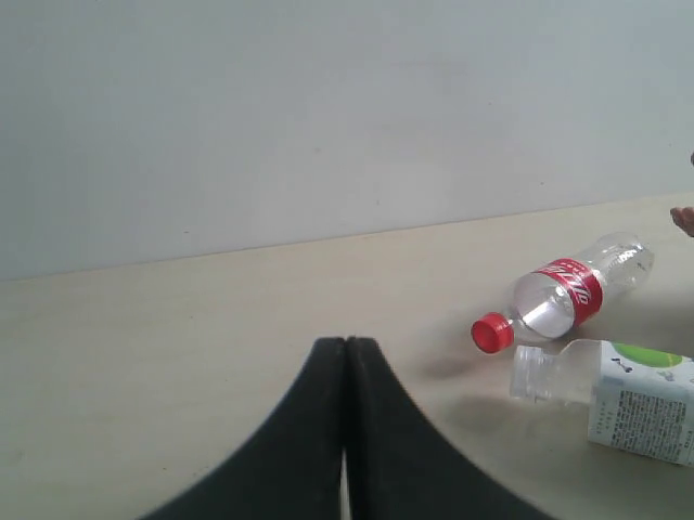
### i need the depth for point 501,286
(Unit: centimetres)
59.1 cm

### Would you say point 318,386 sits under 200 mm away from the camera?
yes

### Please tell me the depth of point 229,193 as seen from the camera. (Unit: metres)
0.664 m

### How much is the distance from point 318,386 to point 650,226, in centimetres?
76.1 cm

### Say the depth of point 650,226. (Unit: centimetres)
72.8 cm

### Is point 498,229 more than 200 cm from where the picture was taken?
no

